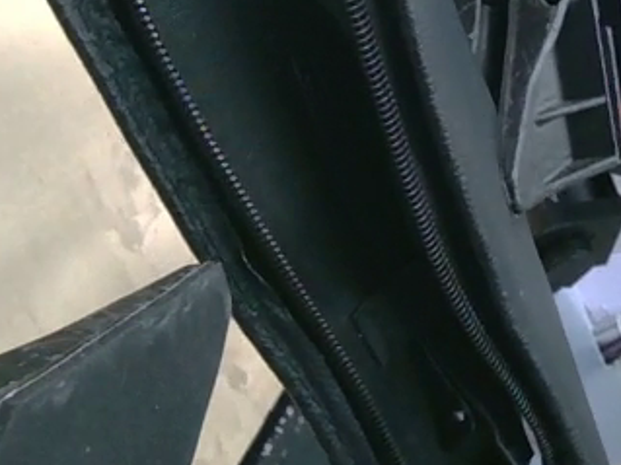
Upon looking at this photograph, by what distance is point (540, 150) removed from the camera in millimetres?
260

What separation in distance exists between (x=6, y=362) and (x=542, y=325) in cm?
12.2

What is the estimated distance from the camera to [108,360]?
0.370 ft

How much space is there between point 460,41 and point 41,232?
21.1 centimetres

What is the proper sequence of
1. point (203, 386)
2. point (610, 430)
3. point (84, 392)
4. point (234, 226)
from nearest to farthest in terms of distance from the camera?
point (84, 392) → point (203, 386) → point (234, 226) → point (610, 430)

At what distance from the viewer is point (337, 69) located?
17.4cm

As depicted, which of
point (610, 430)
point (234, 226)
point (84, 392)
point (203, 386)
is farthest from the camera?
point (610, 430)

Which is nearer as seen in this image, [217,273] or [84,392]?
[84,392]

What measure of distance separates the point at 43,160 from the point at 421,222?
0.770 ft

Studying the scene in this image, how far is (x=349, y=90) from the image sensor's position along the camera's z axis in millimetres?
175

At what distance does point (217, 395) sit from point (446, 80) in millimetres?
248

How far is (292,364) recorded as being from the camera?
184mm

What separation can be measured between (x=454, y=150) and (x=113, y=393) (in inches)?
3.18

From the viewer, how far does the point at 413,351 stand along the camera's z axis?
0.20 m

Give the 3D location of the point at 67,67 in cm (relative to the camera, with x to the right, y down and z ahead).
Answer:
(-10.6, -7.5, 40.3)

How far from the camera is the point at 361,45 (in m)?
0.17

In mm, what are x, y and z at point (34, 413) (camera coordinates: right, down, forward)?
(-27, 18, 98)

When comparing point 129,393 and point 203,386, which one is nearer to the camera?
point 129,393

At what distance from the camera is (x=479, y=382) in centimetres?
20.2

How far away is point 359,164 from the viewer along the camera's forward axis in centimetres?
18.2

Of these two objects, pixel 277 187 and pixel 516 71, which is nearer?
pixel 277 187

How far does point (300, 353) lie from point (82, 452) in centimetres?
7.9

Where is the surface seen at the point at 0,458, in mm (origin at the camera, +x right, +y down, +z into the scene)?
(-29, 21, 92)
